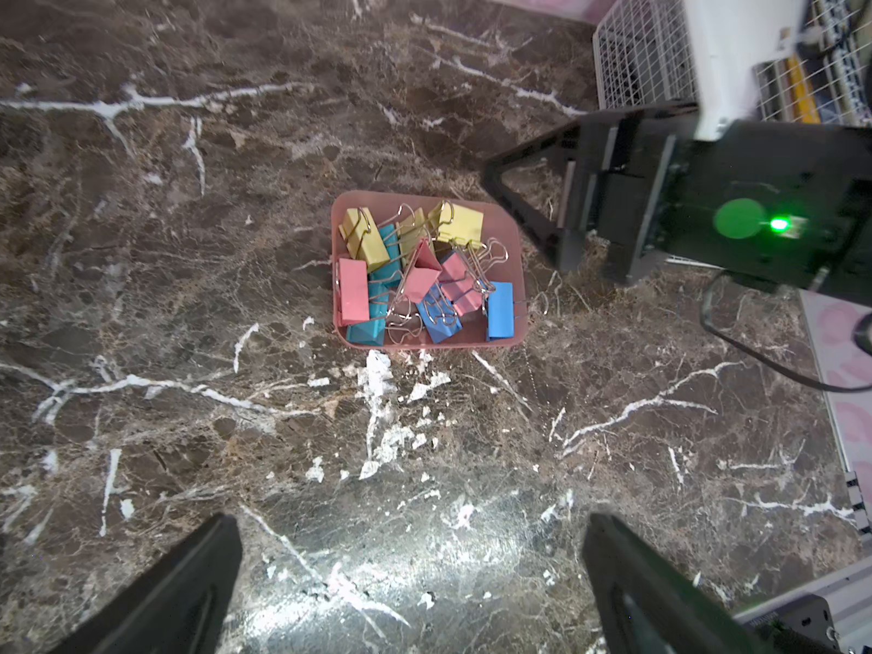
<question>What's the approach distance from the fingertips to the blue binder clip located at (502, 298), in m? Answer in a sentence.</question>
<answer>The gripper's remaining advance to be level with the blue binder clip located at (502, 298) is 0.264m.</answer>
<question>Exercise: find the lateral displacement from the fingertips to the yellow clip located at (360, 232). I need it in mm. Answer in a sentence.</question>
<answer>The arm's lateral step to align the jaws with the yellow clip located at (360, 232) is 46mm to the left.</answer>
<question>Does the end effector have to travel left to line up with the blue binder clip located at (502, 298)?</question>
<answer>No</answer>
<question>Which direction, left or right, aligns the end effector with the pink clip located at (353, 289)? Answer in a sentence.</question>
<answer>Measured against the claw, the pink clip located at (353, 289) lies left.</answer>
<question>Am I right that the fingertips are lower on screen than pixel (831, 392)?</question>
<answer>Yes.</answer>
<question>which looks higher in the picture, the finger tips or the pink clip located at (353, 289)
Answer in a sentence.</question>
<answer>The pink clip located at (353, 289) is higher in the picture.</answer>
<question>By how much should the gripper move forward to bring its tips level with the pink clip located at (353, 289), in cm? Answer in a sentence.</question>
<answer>Only counting the approach direction, the pink clip located at (353, 289) is forward of the fingertip plane by 23.0cm.</answer>
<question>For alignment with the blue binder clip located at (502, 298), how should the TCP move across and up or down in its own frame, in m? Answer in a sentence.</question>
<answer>The alignment correction needed for the blue binder clip located at (502, 298) in gripper coordinates is 0.087m to the right and 0.049m down.</answer>
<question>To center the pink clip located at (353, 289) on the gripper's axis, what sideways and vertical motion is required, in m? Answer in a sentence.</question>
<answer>The in-plane displacement from the gripper axis to the pink clip located at (353, 289) amounts to 0.050m to the left and 0.028m down.</answer>
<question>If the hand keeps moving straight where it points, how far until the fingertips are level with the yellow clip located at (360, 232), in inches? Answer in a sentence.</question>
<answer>Only counting the approach direction, the yellow clip located at (360, 232) is forward of the fingertip plane by 10.3in.</answer>
